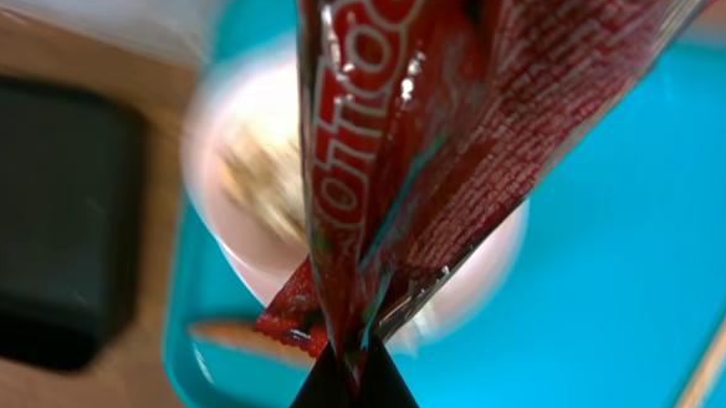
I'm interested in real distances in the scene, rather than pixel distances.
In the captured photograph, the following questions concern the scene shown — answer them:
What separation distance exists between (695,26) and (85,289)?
0.427m

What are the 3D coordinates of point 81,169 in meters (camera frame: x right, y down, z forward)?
(-0.201, -0.024, 0.282)

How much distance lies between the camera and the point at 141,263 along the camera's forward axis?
287mm

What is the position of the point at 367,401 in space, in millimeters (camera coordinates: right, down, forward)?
(1, 32, 65)

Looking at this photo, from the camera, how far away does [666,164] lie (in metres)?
0.233

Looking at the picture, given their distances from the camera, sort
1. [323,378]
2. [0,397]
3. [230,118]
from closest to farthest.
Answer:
1. [323,378]
2. [230,118]
3. [0,397]

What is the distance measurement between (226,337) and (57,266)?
0.147 metres

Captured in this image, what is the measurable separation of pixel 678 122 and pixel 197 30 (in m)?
0.294

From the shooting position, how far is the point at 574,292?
24.8 cm

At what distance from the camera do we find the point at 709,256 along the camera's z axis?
0.773ft

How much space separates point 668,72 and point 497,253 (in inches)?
5.42

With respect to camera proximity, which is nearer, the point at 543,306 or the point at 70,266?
the point at 543,306

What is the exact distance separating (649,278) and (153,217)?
32.4 centimetres

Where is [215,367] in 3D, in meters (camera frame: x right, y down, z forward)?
(-0.106, 0.118, 0.287)

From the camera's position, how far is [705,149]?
0.753 ft

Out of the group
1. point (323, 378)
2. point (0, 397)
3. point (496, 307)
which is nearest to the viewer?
point (323, 378)

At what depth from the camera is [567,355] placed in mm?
253

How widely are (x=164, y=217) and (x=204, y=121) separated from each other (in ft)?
0.310

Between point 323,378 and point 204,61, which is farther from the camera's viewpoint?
point 204,61

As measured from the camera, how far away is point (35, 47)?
0.278 metres

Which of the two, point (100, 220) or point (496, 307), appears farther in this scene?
point (100, 220)

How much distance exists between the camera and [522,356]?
257 millimetres

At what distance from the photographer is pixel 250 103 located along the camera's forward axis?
0.238 meters
